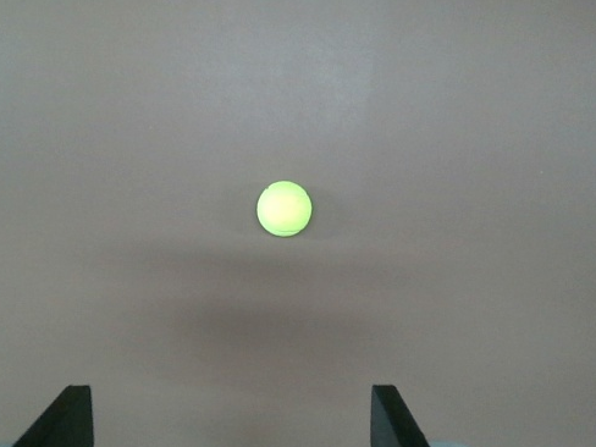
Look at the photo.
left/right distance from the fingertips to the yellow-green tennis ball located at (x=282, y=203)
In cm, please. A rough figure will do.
3 to the right

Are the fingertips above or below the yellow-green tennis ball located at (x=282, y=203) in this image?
below

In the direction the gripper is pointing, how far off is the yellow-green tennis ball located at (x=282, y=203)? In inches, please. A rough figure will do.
16

